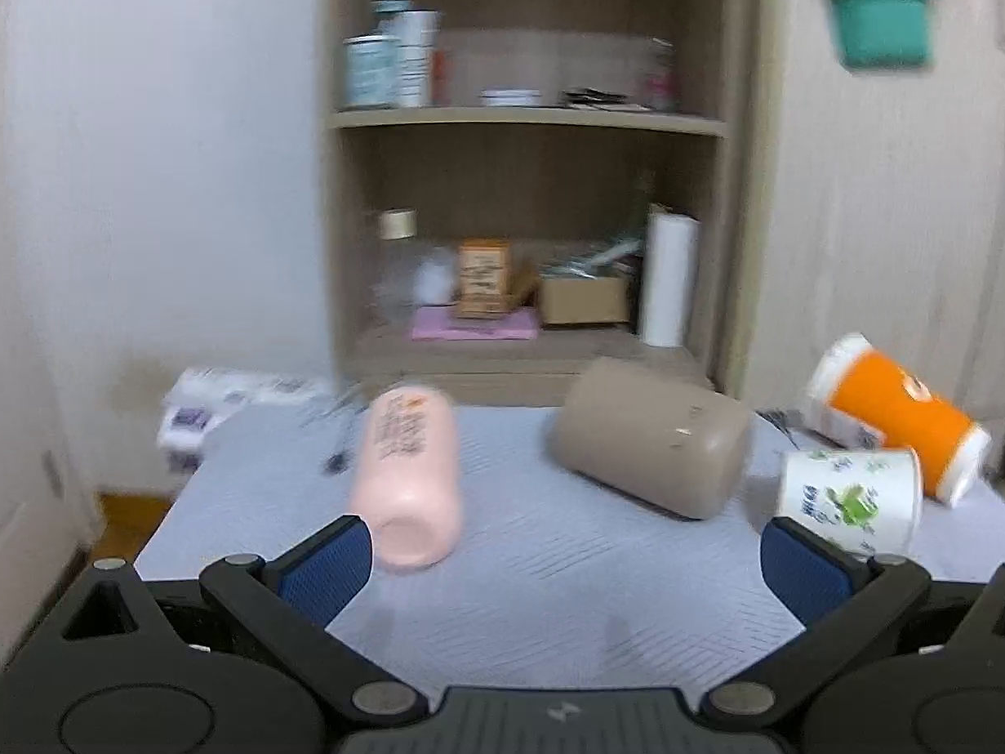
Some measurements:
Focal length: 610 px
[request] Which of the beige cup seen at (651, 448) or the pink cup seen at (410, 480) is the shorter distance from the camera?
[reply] The pink cup
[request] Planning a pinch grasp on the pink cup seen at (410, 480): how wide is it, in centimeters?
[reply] 5.5 cm
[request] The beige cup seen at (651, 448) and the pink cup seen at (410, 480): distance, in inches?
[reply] 5.2 in
